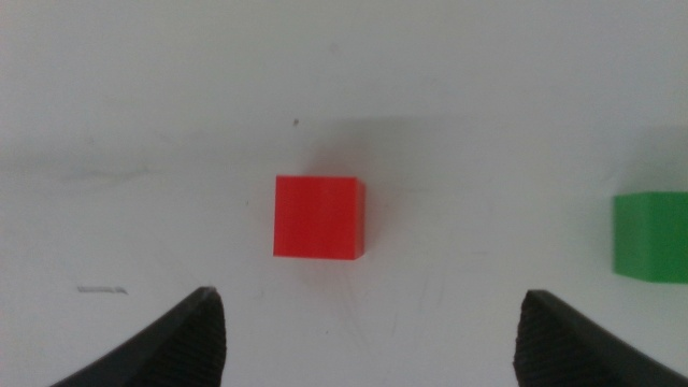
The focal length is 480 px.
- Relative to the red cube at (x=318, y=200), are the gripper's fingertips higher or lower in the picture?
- lower
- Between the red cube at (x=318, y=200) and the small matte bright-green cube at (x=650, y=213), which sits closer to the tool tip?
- closer: the red cube
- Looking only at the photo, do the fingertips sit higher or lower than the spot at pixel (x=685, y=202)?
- lower
